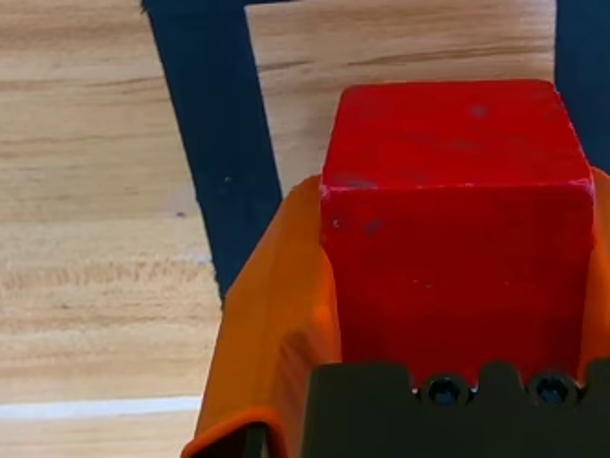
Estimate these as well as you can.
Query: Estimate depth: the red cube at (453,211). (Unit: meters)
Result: 0.109
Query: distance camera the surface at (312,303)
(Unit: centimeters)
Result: 10.7
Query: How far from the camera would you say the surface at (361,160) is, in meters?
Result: 0.116
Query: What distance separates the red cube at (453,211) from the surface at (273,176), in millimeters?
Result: 65
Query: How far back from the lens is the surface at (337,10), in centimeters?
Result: 14.1
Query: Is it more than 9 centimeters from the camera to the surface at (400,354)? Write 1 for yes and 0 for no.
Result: 1
